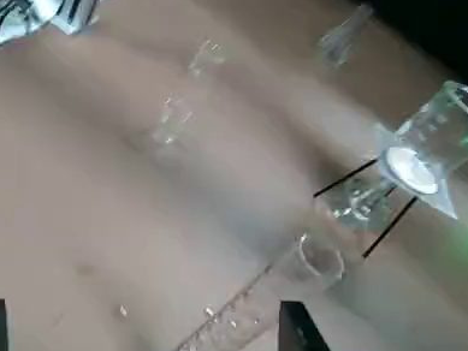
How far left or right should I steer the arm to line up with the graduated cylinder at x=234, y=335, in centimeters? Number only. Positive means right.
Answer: +4.9
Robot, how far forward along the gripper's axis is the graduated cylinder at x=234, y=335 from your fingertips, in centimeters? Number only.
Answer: 15.1
